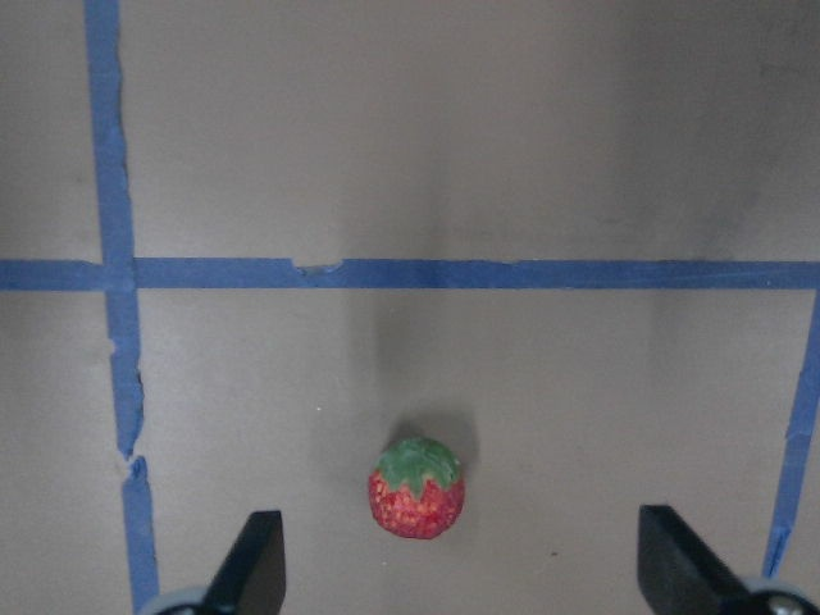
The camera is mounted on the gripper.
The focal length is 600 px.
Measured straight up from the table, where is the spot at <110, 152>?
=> 0mm
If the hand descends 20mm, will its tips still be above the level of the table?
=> Yes
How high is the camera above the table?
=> 196mm
